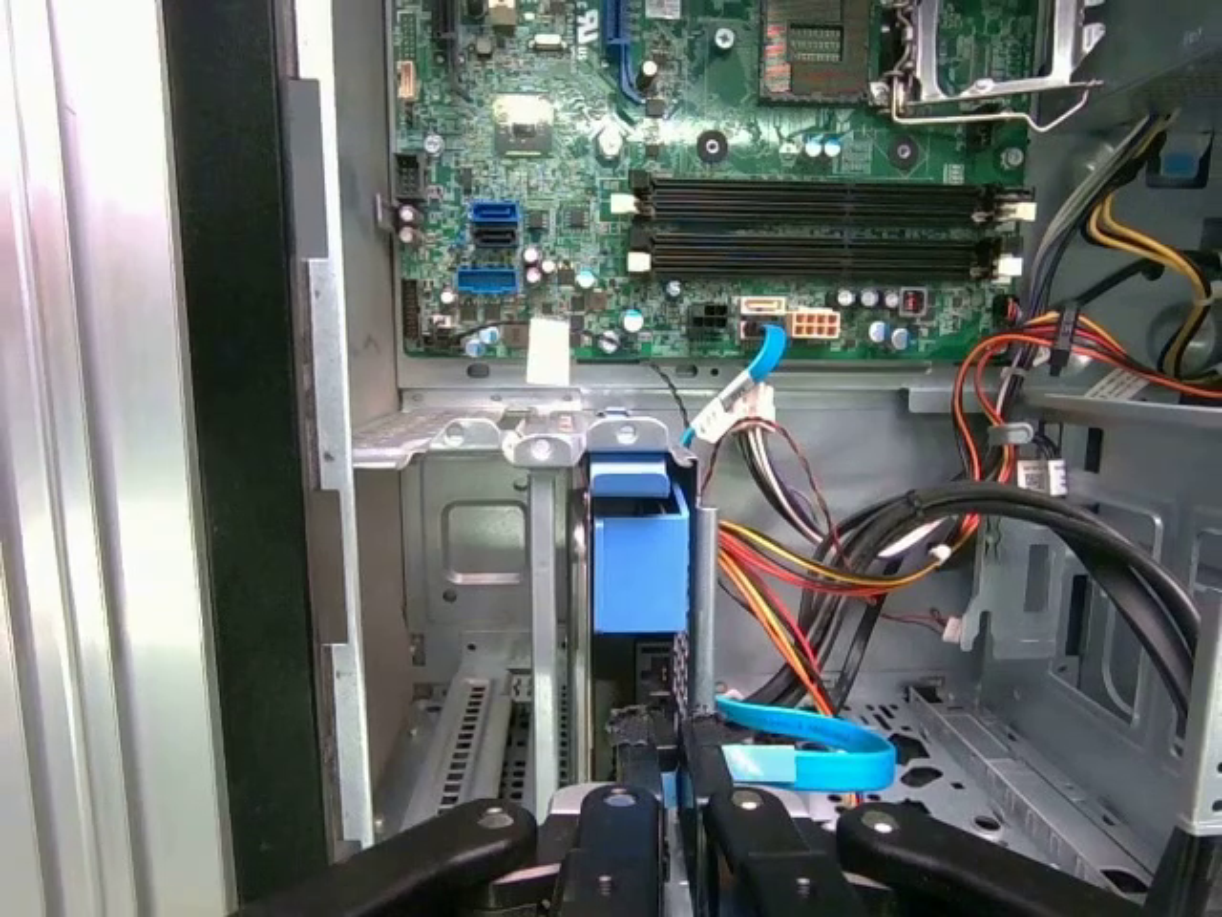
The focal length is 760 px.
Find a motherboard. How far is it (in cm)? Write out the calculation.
Position in the image: (673, 176)
Opposite edges: (396, 180), (1022, 180)
Size in pixels = 1022 - 396 = 626 px
Physical size ≈ 24.4 cm
Depth = focal length * physical size / size in pixels = 760 * 24.4 / 626 = 29.6 cm
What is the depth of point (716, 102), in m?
0.288
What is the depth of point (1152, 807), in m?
0.236
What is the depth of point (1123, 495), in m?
0.248
